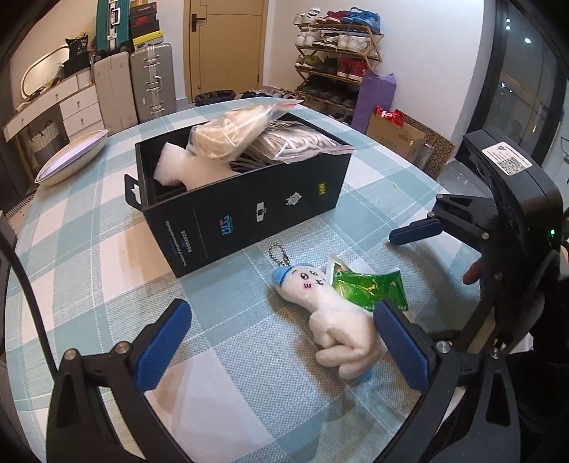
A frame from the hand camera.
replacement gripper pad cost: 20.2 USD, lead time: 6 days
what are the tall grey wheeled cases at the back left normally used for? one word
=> travel
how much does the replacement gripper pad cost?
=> The replacement gripper pad costs 20.2 USD.
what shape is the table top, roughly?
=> rectangular with rounded corners
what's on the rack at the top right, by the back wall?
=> pairs of shoes
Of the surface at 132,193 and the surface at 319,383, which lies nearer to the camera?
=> surface at 319,383
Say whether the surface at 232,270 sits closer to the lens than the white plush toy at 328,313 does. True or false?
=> false
